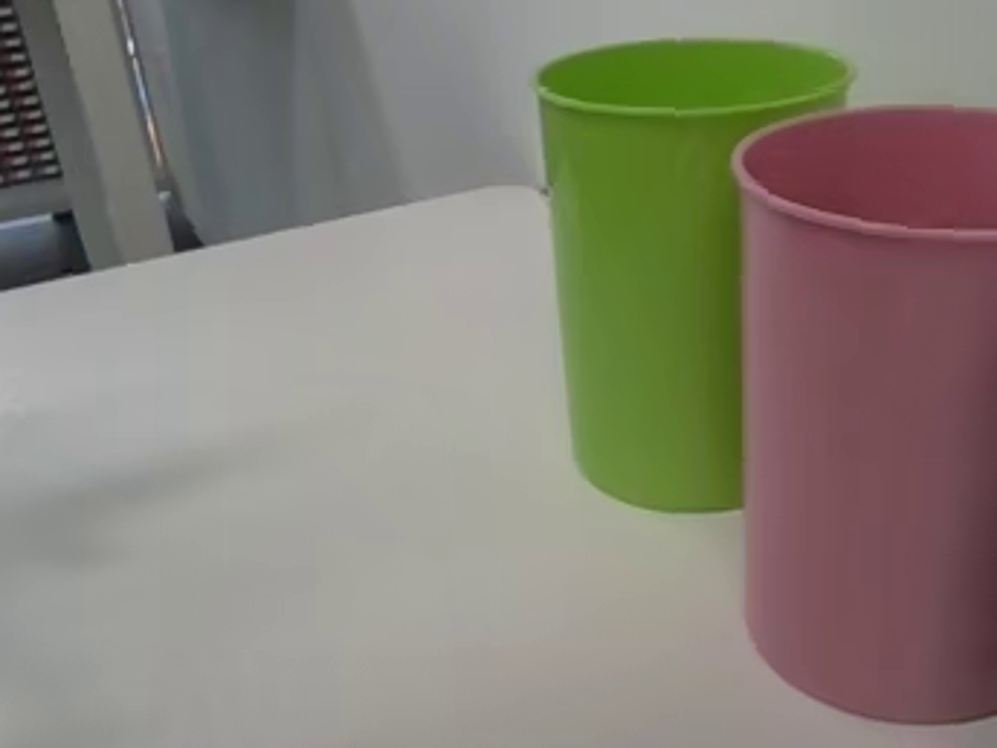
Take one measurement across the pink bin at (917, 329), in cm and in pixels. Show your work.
Real size ≈ 26.2 cm
Edges: (800, 689), (974, 112)
Size in the image = √((974 - 800)² + (689 - 112)²) = 603 px
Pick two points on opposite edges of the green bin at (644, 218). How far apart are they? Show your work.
Real size ≈ 26.5 cm
Edges: (694, 42), (694, 508)
Size in the image = 508 - 42 = 466 px
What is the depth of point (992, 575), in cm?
44.2
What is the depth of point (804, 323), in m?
0.412
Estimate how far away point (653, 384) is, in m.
0.593
